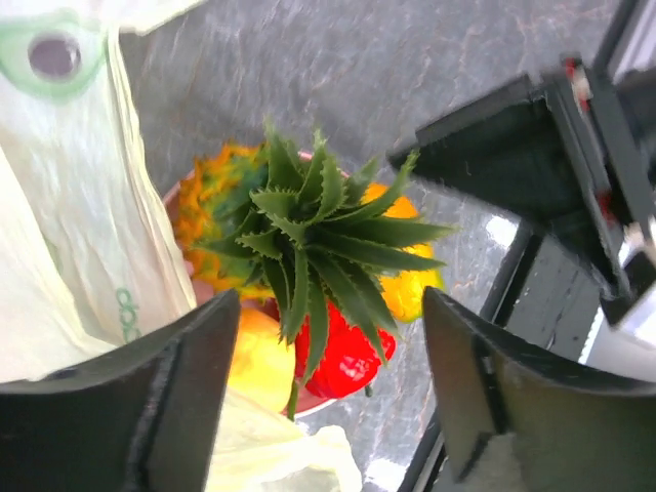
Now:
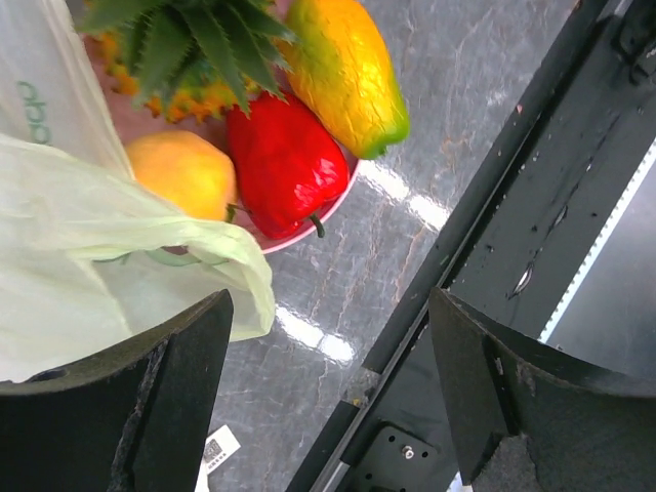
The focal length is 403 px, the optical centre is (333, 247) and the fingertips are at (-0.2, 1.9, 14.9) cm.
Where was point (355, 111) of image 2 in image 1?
[405, 289]
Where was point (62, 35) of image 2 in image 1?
[163, 246]
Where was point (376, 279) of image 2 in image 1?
[402, 417]
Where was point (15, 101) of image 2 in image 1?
[112, 308]
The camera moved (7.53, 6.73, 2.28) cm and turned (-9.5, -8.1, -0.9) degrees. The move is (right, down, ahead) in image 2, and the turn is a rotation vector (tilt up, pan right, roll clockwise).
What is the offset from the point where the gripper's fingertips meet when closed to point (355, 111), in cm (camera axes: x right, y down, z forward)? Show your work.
In image 1: (405, 289)
Lens distortion: small
Without the rotation = (405, 289) rotated by (9.5, 8.1, 0.9) degrees = (465, 224)
Shift in y = 224 - 111 = 113 px
Pixels from centre = 224 - 247 = -23 px
Depth = (focal length * move down - pixels from centre * move ahead) / shift = (403 * 6.73 - (-23) * 2.28) / 113 = (2712.19 - (-52.44)) / 113 = 2764.63 / 113 = 24.5 cm
Right of the camera = (x - centre x) * depth / focal length = (355 - 333) * 24.5 / 403 = 1.3 cm
Down from the camera = (y - centre y) * depth / focal length = (111 - 247) * 24.5 / 403 = -8.3 cm
Offset = (right, down, depth) - fingertips = (1.3, -8.3, 24.5) - (-0.2, 1.9, 14.9) = (1.5, -10.2, 9.6) cm
Between the fingers? no
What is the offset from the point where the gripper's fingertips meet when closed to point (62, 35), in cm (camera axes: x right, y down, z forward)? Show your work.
In image 1: (163, 246)
Lens distortion: small
Without the rotation = (163, 246) rotated by (9.5, 8.1, 0.9) degrees = (225, 178)
Shift in x = 225 - 62 = 163 px
Pixels from centre = 225 - 333 = -108 px
Depth = (focal length * move right - pixels from centre * move ahead) / shift = (403 * 7.53 - (-108) * 2.28) / 163 = (3034.59 - (-246.24)) / 163 = 3280.83 / 163 = 20.1 cm
Right of the camera: about -13.8 cm
Down from the camera: about -10.7 cm
Offset = (right, down, depth) - fingertips = (-13.8, -10.7, 20.1) - (-0.2, 1.9, 14.9) = (-13.6, -12.6, 5.2) cm
Between the fingers? no
